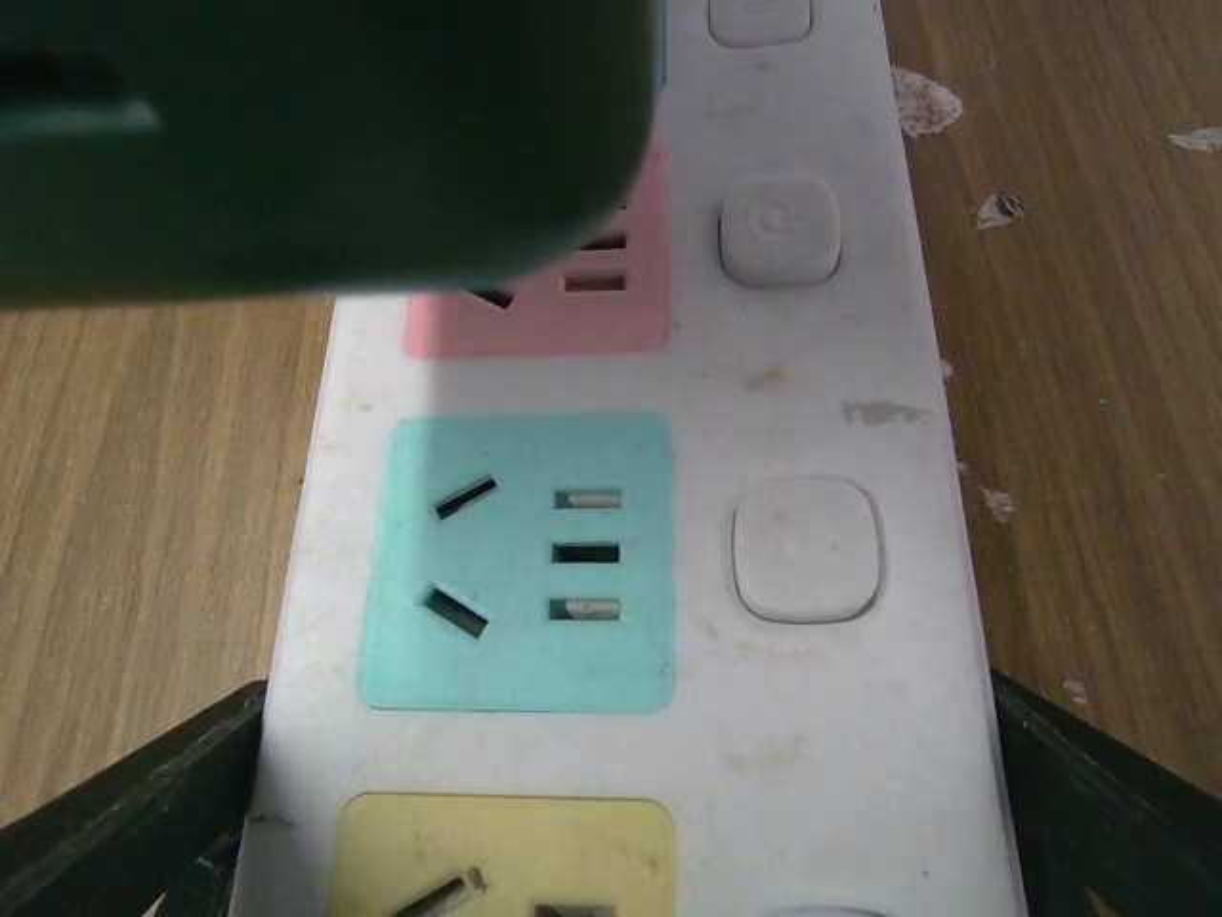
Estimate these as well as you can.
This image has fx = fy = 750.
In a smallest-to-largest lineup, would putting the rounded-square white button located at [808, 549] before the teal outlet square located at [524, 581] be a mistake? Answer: No
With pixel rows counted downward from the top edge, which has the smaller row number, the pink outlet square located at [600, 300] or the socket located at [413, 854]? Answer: The pink outlet square
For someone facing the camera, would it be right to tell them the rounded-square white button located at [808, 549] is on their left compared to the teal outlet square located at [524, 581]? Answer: Yes
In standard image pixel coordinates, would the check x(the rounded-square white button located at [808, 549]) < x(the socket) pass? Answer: No
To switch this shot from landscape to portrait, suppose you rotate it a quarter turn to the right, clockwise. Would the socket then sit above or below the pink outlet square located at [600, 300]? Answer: Above
